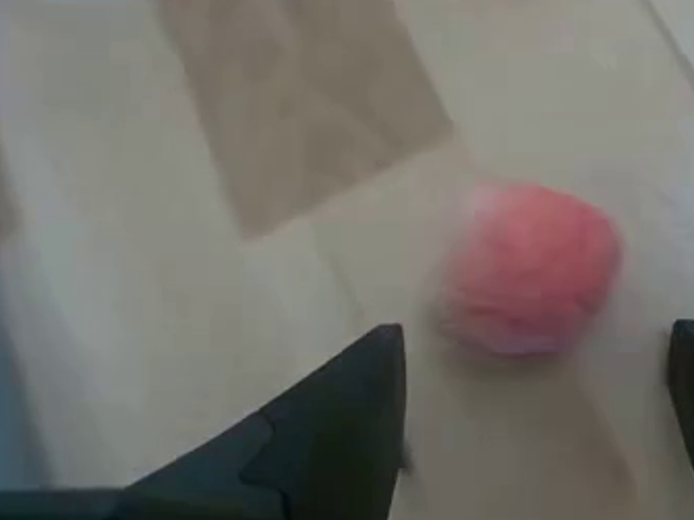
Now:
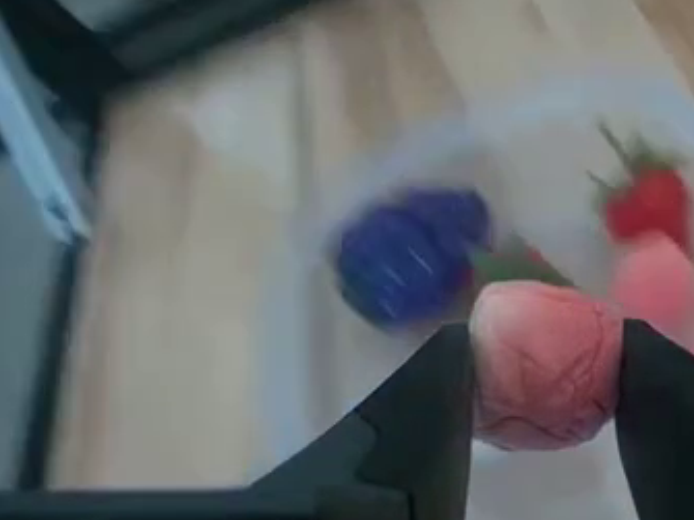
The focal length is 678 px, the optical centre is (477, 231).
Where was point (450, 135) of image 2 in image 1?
out of view
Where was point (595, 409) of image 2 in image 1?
on the gripper
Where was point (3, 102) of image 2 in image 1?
out of view
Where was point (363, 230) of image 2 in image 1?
out of view
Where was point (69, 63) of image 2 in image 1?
out of view
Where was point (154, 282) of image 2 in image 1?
out of view
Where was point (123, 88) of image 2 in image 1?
out of view
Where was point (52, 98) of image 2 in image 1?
out of view
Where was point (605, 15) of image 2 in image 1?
out of view
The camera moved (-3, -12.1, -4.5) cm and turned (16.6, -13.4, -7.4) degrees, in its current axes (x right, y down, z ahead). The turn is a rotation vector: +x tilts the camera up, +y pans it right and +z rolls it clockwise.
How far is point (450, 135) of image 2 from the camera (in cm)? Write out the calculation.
Same point in image 1: out of view, so can't triangulate
Depth ~ 31.8 cm
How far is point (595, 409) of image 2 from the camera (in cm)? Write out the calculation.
Same point in image 1: it moves with the camera, so can't triangulate
Depth ~ 9.6 cm
